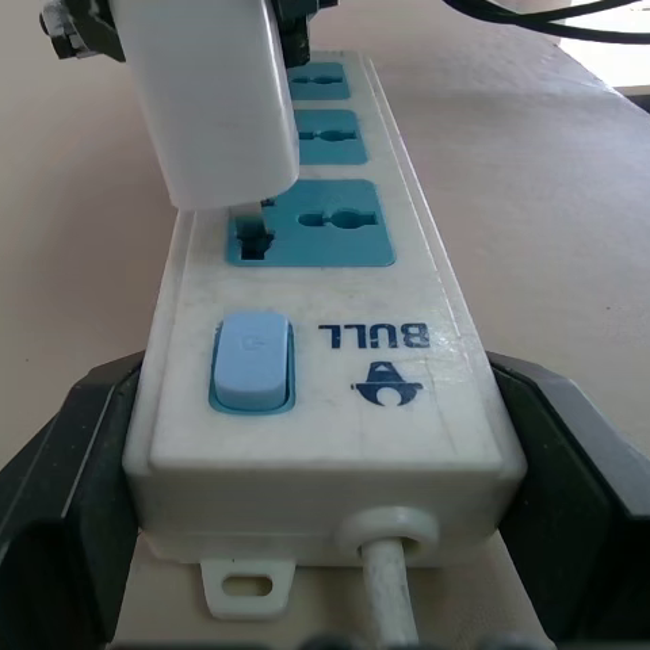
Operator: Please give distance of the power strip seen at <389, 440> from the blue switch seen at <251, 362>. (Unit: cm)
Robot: roughly 2.3 centimeters
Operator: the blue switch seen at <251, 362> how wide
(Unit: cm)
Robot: roughly 1.1 centimeters
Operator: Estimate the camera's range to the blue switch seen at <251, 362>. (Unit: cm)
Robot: roughly 7.9 centimeters
